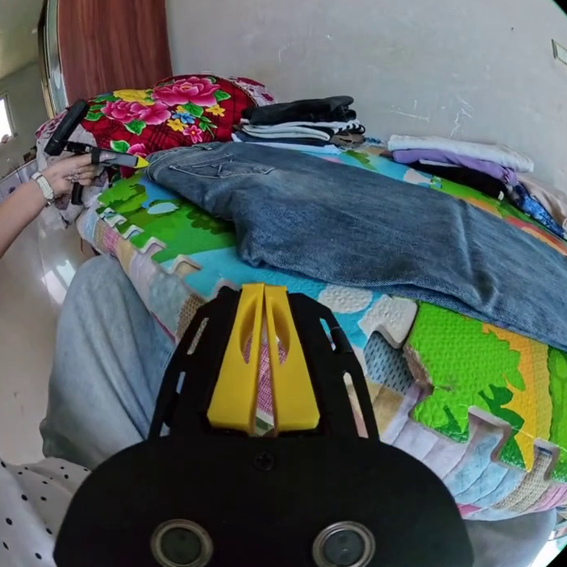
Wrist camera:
Estimate the true distance between the surface at (157, 204) and the surface at (341, 253). (in centimetres) Just the number. Answer: 38
Guess how far the surface at (157, 204) is from the lens. (in centimetres) Just the number. Answer: 40
Which object has the greater depth, the surface at (248, 242) or the surface at (435, 388)? Answer: surface at (248, 242)
